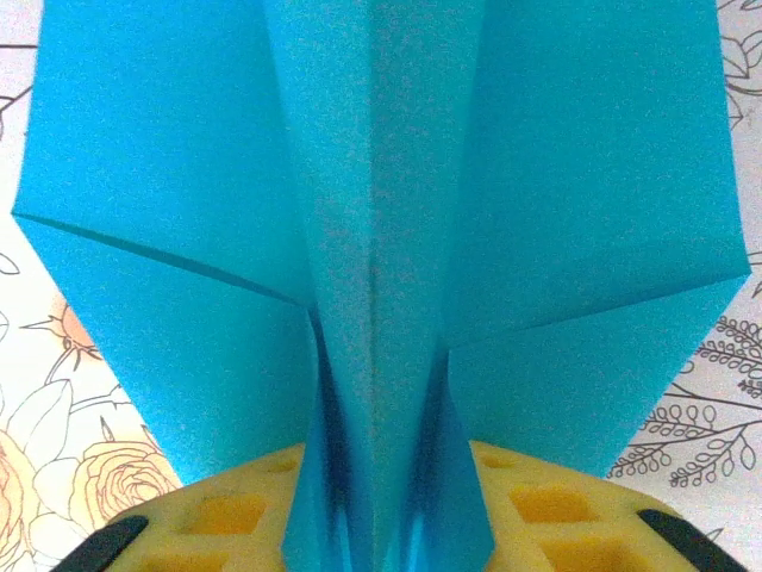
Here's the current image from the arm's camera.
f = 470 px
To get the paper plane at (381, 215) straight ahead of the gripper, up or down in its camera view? Should be up.
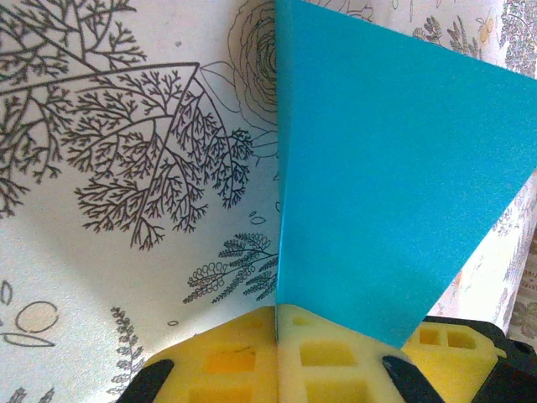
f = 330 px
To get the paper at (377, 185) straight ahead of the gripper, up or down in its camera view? Should be up.
